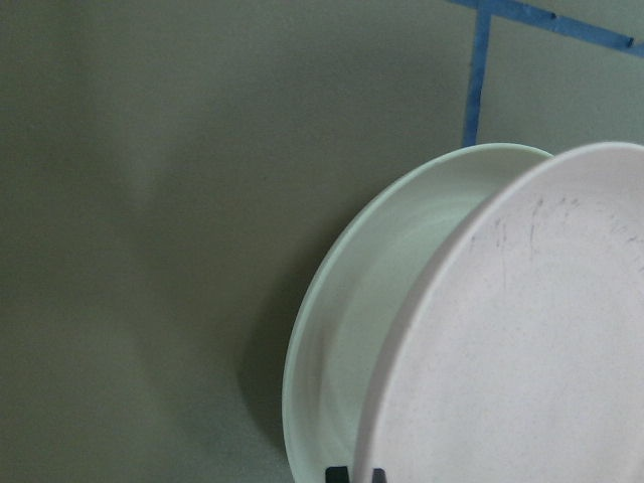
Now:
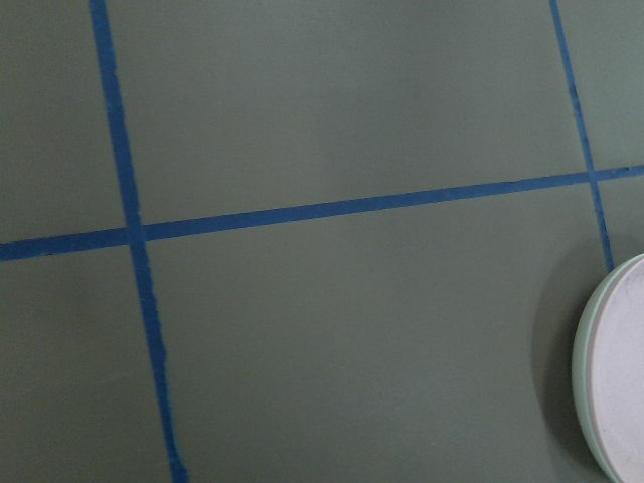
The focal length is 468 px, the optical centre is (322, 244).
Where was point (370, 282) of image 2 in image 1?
out of view
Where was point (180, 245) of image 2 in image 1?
out of view
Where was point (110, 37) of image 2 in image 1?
out of view
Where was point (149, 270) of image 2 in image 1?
out of view
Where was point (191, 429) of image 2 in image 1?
out of view
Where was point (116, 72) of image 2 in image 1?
out of view
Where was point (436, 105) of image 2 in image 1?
out of view
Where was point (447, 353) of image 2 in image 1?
[40, 225]
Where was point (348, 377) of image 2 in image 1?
out of view
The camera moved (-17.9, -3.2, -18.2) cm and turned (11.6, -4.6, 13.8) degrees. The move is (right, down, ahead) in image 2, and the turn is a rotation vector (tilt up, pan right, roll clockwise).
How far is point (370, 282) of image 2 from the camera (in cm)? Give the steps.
In image 1: out of view, so can't triangulate
Depth by eye ~ 33.8 cm
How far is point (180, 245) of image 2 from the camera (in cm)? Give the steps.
In image 1: out of view, so can't triangulate
Depth by eye ~ 29.3 cm
